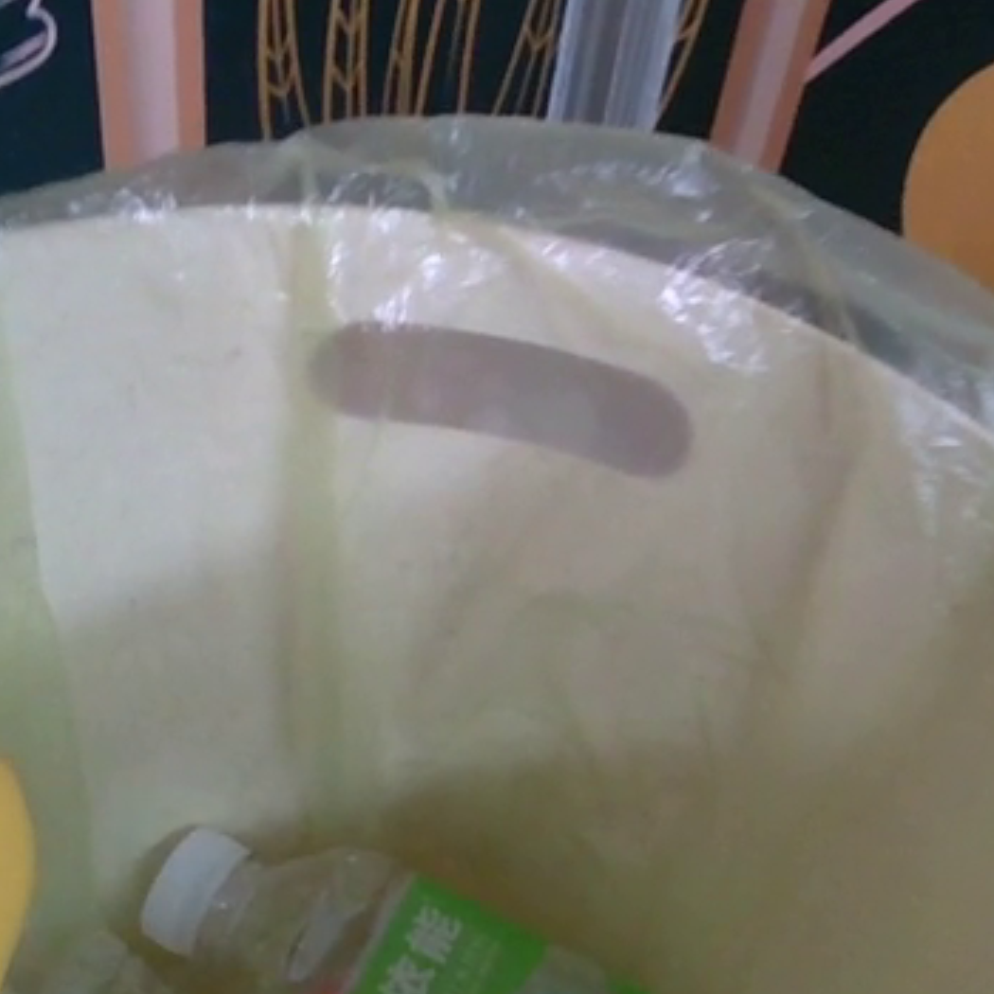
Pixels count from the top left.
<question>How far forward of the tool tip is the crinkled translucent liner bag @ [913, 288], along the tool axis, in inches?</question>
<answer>5.6 inches in the pointing direction.</answer>
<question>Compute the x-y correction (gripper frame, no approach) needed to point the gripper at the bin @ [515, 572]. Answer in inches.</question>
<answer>Shift 0.6 inches to the left and 3.6 inches down.</answer>
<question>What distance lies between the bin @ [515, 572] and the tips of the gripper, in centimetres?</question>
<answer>roughly 18.9 centimetres</answer>
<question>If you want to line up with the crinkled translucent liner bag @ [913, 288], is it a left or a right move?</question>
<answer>Right, I think.</answer>
